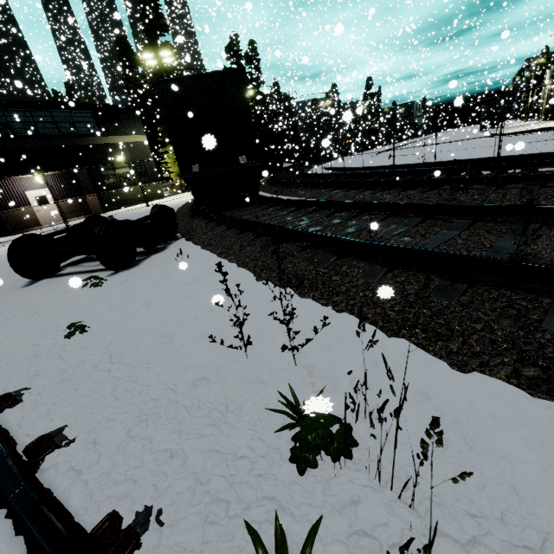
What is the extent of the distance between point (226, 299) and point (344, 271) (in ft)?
5.05

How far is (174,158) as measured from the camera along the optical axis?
29125mm

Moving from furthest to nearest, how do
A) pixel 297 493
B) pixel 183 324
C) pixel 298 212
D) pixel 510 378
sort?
pixel 298 212 → pixel 183 324 → pixel 510 378 → pixel 297 493

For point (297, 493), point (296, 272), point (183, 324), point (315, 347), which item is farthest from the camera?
point (296, 272)

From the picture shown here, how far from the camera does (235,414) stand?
1.86 m

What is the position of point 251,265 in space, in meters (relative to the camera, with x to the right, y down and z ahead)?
(-0.41, -0.19, 4.50)

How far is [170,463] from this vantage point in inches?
59.4

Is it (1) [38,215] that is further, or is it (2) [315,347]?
(1) [38,215]

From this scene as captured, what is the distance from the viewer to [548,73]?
165 ft

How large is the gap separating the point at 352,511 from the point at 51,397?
2330 mm

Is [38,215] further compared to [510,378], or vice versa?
[38,215]

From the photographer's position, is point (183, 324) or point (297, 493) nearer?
point (297, 493)

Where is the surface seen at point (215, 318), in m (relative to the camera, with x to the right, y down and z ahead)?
(-0.68, 0.47, 3.10)

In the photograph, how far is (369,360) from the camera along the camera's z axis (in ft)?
6.88

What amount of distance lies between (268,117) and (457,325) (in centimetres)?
4797

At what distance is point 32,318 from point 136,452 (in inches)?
143

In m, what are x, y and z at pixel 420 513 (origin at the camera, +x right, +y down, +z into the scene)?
(0.61, 1.01, 1.18)

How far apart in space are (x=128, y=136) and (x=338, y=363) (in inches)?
1103

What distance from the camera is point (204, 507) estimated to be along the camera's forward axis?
127cm

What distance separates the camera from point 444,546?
105cm

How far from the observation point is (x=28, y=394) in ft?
7.32

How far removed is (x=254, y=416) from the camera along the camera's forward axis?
1.82m

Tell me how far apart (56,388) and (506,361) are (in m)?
3.41
